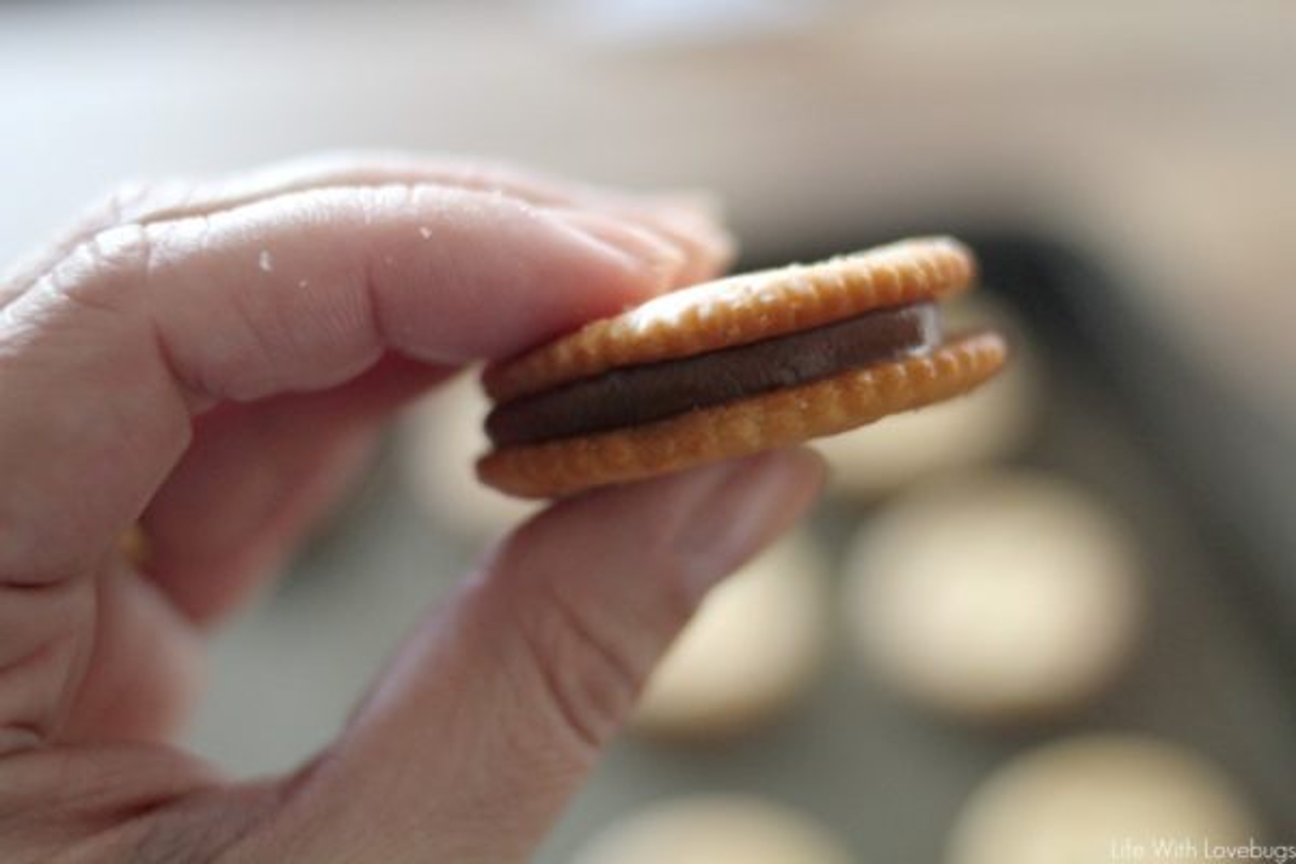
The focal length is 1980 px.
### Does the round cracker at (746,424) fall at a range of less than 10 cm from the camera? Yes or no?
no

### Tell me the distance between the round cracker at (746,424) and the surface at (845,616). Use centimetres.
~16.0 cm

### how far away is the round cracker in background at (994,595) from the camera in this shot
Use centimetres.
~31.3 cm

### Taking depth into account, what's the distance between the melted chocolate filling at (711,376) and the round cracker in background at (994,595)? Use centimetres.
~15.4 cm

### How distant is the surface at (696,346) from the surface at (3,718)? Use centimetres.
~6.8 cm

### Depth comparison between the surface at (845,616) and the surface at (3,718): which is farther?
the surface at (845,616)

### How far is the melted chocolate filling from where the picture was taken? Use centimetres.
~17.0 cm

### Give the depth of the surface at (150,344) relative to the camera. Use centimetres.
~16.9 cm

